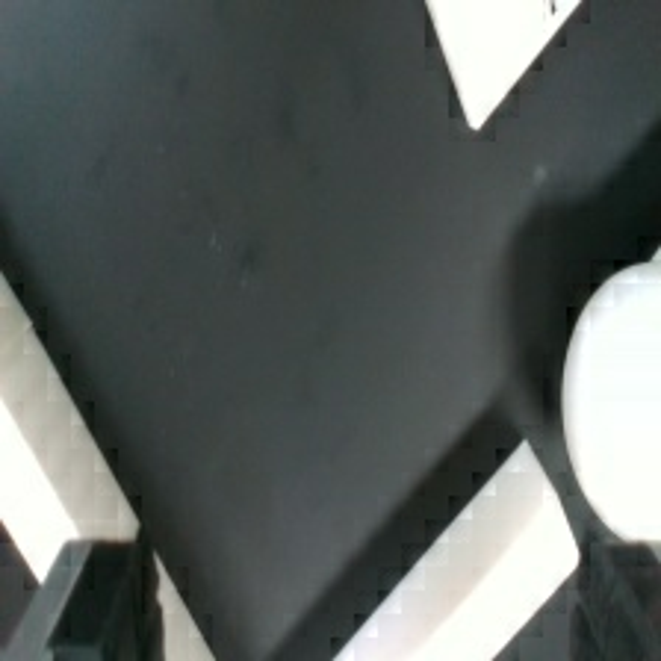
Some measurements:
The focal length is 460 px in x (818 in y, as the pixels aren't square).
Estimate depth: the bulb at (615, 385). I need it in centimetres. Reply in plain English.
The bulb at (615, 385) has a depth from the camera of 16.4 centimetres.
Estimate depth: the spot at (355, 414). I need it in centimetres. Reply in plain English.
The spot at (355, 414) has a depth from the camera of 20.7 centimetres.
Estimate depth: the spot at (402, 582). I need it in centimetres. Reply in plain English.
The spot at (402, 582) has a depth from the camera of 21.5 centimetres.
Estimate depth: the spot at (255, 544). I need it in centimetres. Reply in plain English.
The spot at (255, 544) has a depth from the camera of 21.5 centimetres.
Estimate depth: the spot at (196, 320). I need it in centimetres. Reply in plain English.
The spot at (196, 320) has a depth from the camera of 19.7 centimetres.
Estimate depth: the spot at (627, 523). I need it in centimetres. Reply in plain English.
The spot at (627, 523) has a depth from the camera of 16.8 centimetres.
